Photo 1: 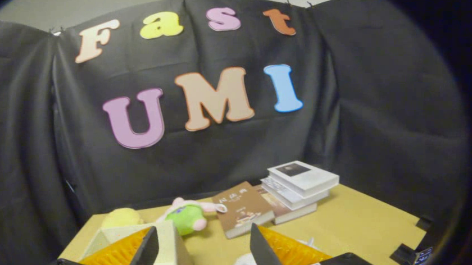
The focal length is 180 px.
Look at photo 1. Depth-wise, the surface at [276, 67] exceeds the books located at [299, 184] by 40 centimetres.
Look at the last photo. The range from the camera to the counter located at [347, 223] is 42 centimetres.
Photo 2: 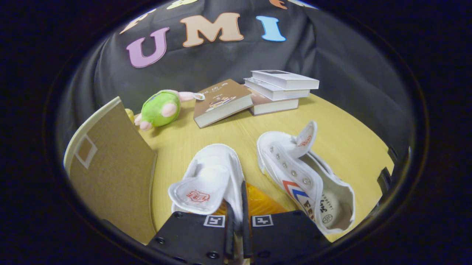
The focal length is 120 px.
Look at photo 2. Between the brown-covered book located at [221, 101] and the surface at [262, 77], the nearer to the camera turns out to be the brown-covered book located at [221, 101].
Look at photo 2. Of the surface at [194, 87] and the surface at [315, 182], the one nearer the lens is the surface at [315, 182].
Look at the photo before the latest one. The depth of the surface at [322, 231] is 42 centimetres.
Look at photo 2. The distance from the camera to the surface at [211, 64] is 59 centimetres.
